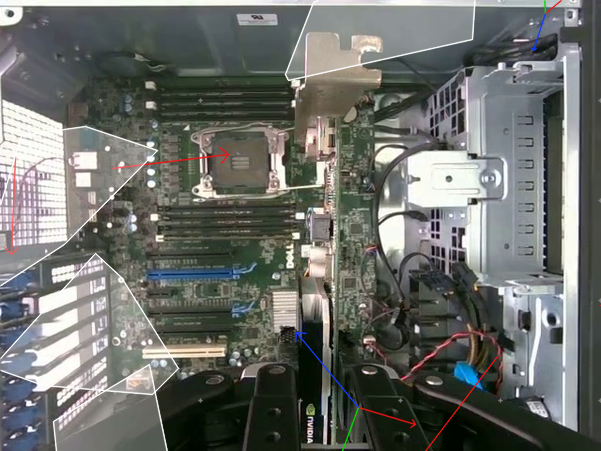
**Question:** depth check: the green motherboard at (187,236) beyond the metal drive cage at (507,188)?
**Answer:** Yes

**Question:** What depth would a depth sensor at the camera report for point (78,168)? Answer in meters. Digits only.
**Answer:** 0.357

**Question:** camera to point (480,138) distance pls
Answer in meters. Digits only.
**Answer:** 0.319

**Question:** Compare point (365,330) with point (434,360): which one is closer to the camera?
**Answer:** point (434,360)

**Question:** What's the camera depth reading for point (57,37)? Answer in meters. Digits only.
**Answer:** 0.289

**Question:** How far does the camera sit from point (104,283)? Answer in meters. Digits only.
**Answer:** 0.381

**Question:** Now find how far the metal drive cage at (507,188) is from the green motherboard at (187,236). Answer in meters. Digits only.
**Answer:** 0.310

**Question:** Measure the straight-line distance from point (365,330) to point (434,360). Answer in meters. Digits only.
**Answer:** 0.089

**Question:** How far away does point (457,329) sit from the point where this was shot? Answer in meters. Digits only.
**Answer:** 0.325

